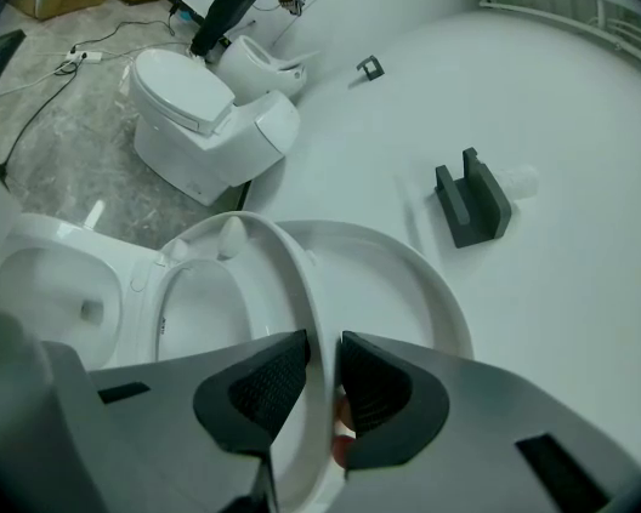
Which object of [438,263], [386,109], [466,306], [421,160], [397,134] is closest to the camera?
[466,306]

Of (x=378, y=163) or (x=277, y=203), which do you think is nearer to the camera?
(x=378, y=163)

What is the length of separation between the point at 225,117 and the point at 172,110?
259mm

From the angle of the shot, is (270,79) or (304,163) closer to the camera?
(304,163)

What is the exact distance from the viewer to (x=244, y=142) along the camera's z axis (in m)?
0.542

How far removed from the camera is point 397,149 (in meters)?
0.499

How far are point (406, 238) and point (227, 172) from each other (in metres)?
0.699

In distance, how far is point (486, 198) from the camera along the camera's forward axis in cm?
25.4

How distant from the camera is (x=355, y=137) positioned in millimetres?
649

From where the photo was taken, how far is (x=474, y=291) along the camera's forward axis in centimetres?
27.5

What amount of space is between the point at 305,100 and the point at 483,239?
1696mm

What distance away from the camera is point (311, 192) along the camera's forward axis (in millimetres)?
673

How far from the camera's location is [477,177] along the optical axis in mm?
264

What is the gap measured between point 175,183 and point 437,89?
1245mm

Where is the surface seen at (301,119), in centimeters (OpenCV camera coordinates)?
(-13.7, -96.2, 109.2)

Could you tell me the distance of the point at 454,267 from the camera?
1.022ft

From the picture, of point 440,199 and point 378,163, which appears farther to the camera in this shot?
point 378,163

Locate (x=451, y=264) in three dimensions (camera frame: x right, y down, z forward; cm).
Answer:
(25.7, 2.0, 31.7)

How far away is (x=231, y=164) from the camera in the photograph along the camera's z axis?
619 millimetres

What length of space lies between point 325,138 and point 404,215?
24.21 inches

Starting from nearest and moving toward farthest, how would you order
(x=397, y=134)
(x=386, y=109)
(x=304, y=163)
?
(x=397, y=134) → (x=386, y=109) → (x=304, y=163)

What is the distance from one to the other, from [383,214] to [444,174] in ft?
0.599

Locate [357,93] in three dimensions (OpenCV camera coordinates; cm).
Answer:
(20.6, -91.0, 79.8)
